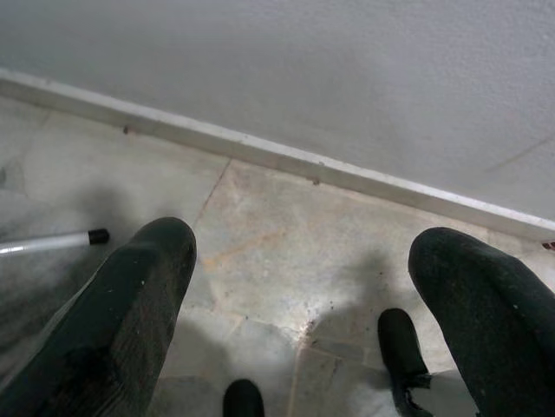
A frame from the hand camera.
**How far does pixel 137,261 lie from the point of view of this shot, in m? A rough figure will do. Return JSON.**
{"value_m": 0.07}

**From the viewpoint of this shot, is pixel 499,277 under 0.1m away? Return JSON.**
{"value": true}

